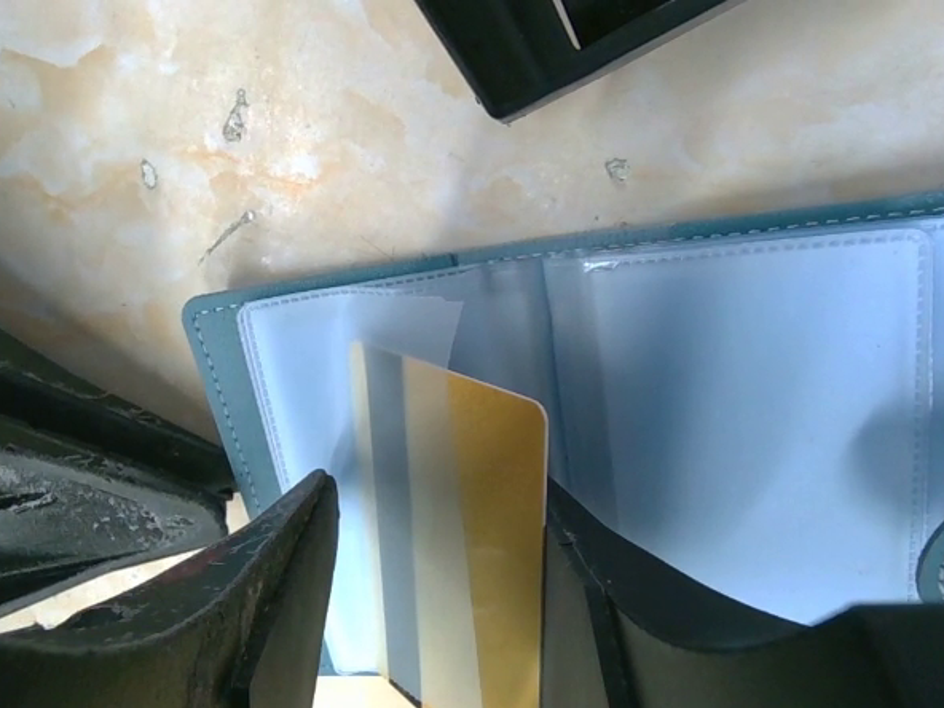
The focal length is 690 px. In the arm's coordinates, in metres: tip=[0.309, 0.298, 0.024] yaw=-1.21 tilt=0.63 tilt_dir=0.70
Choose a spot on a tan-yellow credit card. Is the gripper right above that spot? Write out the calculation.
Tan-yellow credit card: at (450, 434)
Going straight down, the gripper lands at: (430, 482)
Error right in the image ≈ 0.007 m
Error up in the image ≈ 0.016 m
Image right, in the arm's axes = (cos(yaw), sin(yaw)) = (cos(-1.21), sin(-1.21)) = (0.353, -0.936)
Image up, in the arm's axes = (-sin(yaw), cos(yaw)) = (0.936, 0.353)
Move = error right × image right + error up × image up = 0.007 × (0.353, -0.936) + 0.016 × (0.936, 0.353) = (0.017, -0.001) m
Goal = tip + move = (0.309, 0.298) + (0.017, -0.001) = (0.326, 0.297) m
Length of the move = √(0.017² + (-0.001)²) = 0.017 m
Lined up (within 0.02 m)? 0.017 < 0.02, so yes
